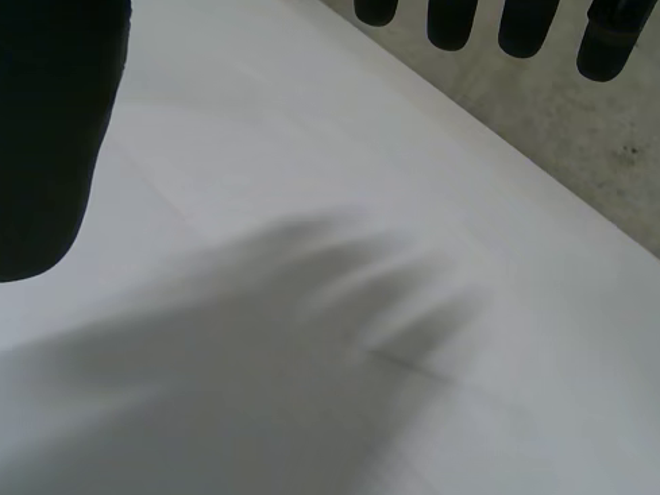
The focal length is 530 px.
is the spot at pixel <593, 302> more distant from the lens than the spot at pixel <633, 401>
Yes.
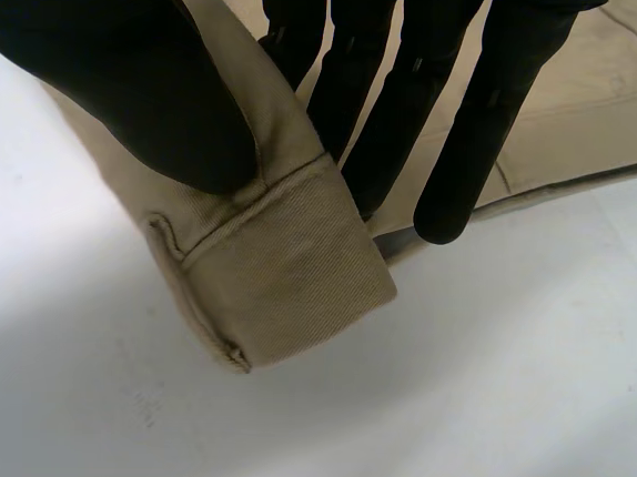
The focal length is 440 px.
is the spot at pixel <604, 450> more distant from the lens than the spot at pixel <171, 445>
Yes.
